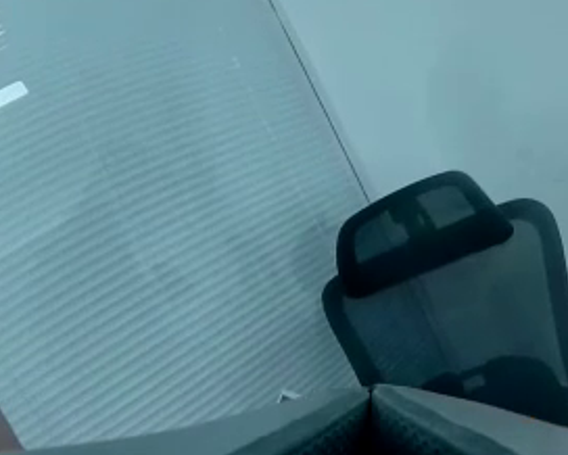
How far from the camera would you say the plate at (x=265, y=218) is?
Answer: Not found
Estimate the true distance between pixel (x=228, y=405) and pixel (x=562, y=21).
Answer: 42.1 inches
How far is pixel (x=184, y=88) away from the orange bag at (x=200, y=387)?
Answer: Can't see any orange bag
How far away does the chair at (x=475, y=309) sit from the point where this was shot?
Answer: 20.4 inches
What's the 3D distance pixel (x=362, y=347) to pixel (x=161, y=353)?
Answer: 16.4 inches
